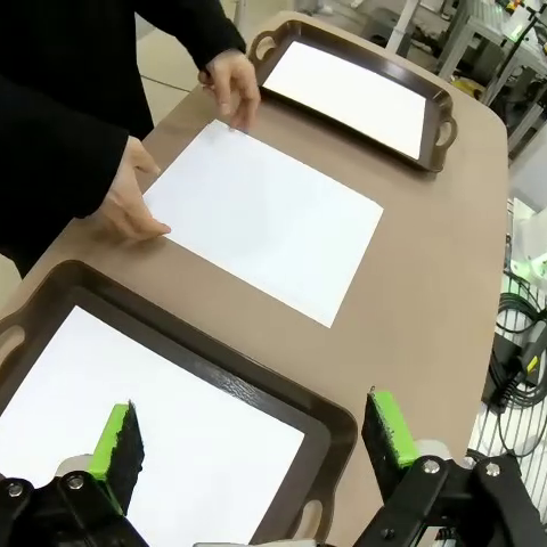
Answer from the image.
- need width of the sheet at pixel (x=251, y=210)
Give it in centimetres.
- Probably around 29.5cm.
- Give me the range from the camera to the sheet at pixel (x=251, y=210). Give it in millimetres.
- Its depth is about 550mm.
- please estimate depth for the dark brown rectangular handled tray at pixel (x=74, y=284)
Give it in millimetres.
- It's about 463mm away.
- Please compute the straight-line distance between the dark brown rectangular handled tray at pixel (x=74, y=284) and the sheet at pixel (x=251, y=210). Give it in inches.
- It comes to 9.8in.
